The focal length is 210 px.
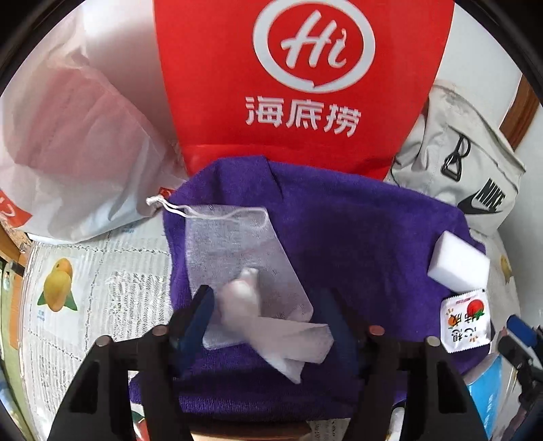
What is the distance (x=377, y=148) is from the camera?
0.170 m

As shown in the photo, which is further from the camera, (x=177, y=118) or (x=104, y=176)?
(x=177, y=118)

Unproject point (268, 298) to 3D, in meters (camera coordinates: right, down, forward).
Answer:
(0.000, 0.046, 0.149)

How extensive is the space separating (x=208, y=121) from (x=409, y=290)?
0.248m

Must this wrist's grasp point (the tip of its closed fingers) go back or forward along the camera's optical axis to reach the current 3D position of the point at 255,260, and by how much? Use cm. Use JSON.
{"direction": "forward", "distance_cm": 2.8}

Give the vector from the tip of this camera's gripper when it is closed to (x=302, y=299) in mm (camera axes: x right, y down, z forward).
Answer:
(27, 15, 28)

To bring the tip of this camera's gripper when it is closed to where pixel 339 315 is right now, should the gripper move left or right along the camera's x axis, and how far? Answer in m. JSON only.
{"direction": "right", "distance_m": 0.033}

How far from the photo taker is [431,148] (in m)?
0.185

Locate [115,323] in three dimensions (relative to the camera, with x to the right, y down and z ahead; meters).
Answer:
(-0.136, 0.078, 0.137)

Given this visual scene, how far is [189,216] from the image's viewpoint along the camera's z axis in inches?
5.56

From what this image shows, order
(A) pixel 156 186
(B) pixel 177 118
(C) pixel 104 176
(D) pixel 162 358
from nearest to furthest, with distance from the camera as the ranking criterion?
(D) pixel 162 358 → (C) pixel 104 176 → (B) pixel 177 118 → (A) pixel 156 186

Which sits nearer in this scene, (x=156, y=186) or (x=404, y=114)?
(x=404, y=114)

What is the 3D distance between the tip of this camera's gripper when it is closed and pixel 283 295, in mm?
30

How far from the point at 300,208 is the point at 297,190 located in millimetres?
18

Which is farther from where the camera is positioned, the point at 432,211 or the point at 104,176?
the point at 432,211

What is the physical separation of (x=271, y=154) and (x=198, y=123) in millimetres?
74

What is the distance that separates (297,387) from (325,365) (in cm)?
2.9

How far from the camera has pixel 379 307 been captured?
6.40 inches

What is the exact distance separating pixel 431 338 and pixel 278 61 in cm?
18.2

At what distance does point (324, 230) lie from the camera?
19.7 centimetres

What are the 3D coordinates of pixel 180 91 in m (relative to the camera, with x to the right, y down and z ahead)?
(-0.069, -0.114, 0.124)

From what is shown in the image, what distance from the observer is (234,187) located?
0.602 ft

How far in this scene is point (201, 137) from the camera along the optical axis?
6.64 inches

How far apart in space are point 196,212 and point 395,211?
0.696 feet

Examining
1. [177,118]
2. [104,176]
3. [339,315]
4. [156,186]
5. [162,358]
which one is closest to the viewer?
[162,358]

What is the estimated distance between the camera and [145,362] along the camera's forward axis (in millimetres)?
54

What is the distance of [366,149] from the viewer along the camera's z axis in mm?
172
